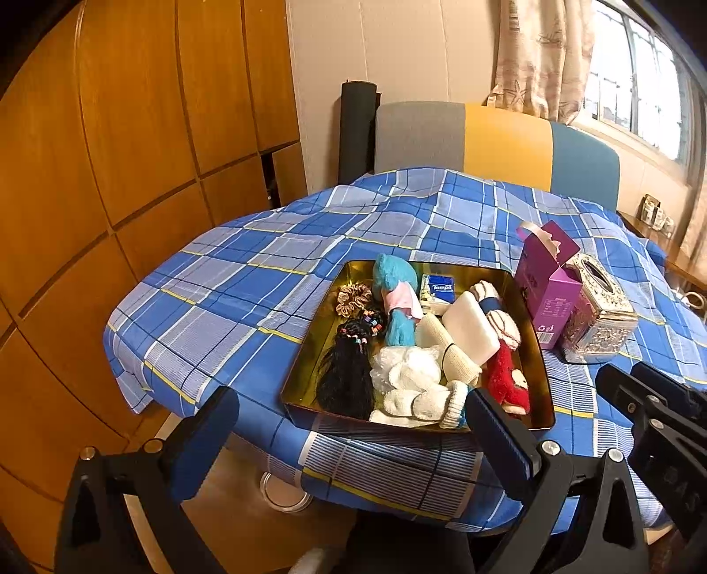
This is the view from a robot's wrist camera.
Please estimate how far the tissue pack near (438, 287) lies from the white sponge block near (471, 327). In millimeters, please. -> Between the tissue pack near (438, 287) and the white sponge block near (471, 327), the distance is 103 mm.
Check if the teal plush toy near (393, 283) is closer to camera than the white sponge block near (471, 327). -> no
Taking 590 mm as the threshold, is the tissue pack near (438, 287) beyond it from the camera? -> no
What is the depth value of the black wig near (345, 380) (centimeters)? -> The z-distance from the camera to the black wig near (345, 380) is 29.5 cm.
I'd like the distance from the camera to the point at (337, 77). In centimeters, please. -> The distance between the lens and the point at (337, 77) is 103.9 cm.
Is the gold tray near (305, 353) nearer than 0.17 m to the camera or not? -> no
